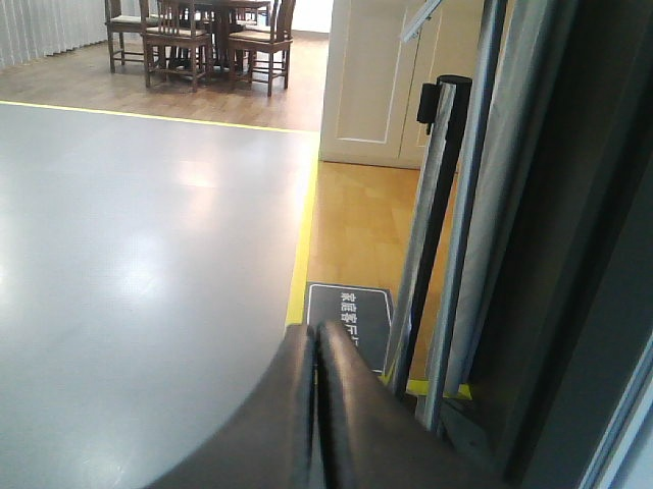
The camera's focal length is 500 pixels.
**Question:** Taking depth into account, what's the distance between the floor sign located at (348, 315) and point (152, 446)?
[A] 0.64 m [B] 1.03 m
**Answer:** A

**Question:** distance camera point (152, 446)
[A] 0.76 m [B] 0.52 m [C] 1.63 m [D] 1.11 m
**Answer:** D

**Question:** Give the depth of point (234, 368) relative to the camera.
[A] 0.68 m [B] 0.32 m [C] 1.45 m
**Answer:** C

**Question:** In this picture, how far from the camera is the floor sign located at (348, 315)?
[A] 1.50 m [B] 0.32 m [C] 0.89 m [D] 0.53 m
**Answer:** A

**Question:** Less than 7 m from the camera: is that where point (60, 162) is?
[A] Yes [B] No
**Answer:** A

